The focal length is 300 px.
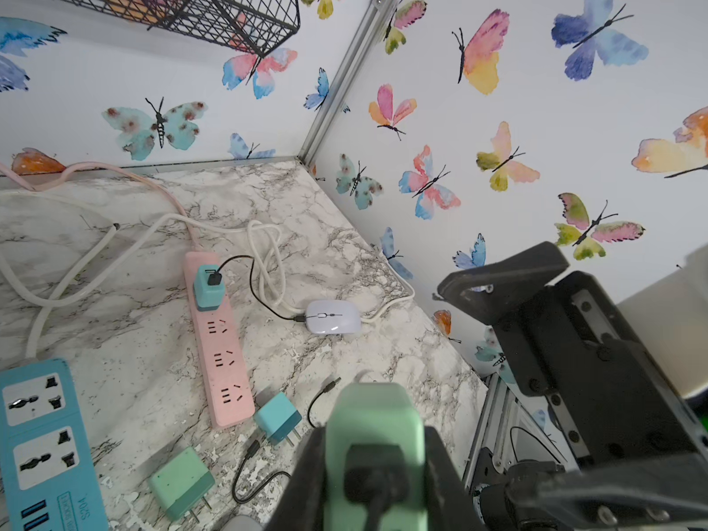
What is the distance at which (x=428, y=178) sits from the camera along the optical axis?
2.257 ft

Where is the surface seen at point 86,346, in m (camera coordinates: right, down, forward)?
(-0.291, 0.083, 0.336)

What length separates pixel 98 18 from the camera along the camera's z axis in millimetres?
362

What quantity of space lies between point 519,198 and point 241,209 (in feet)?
1.81

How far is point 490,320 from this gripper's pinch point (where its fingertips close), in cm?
12.0

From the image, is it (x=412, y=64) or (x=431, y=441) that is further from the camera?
(x=412, y=64)

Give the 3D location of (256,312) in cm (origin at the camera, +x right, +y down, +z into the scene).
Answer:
(-15.1, 6.9, 47.3)

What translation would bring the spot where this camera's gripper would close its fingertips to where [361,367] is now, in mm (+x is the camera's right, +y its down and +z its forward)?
(11, 117, 428)

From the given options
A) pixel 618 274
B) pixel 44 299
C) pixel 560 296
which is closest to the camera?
pixel 560 296

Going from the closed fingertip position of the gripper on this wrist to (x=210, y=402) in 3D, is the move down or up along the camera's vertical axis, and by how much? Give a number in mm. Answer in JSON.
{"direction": "down", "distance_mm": 98}

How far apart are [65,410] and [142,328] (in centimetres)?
10.9

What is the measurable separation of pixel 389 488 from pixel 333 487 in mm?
14

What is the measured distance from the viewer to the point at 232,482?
0.34 meters

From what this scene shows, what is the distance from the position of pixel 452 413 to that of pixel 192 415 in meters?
0.46

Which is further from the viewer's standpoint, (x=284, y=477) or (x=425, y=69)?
(x=425, y=69)

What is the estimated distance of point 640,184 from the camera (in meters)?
0.48

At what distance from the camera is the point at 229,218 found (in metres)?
0.55

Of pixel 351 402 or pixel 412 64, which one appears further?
pixel 412 64

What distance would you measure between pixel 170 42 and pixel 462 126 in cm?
51.6

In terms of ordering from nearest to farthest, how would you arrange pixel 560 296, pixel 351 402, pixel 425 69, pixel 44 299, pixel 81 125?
pixel 351 402 < pixel 560 296 < pixel 44 299 < pixel 81 125 < pixel 425 69

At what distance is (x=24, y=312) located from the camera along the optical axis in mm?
326

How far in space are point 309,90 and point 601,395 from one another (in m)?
0.73

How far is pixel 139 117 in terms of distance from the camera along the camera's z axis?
1.545ft

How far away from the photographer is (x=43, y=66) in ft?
1.17

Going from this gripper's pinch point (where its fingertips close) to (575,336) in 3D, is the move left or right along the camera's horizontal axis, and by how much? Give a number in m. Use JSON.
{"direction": "right", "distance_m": 0.109}

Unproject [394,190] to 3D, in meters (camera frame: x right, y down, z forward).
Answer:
(0.106, -0.175, 0.743)

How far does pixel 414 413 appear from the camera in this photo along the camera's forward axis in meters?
0.08
